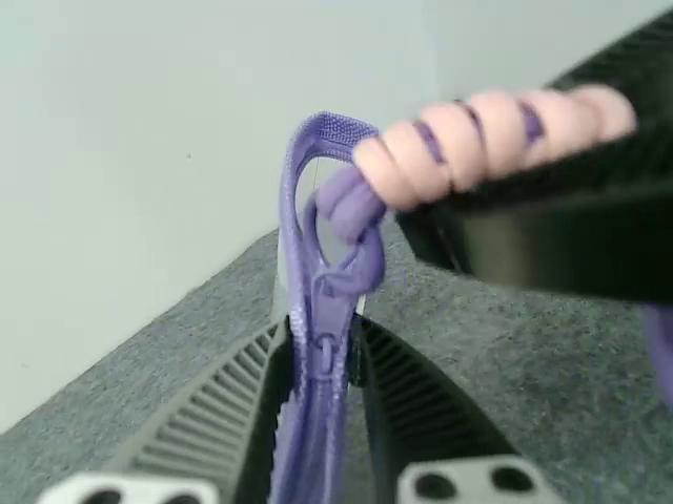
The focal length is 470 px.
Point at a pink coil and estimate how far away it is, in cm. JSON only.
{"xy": [461, 144], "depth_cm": 8.6}
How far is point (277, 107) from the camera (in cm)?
57.0
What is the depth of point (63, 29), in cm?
41.6
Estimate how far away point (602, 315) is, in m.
0.320
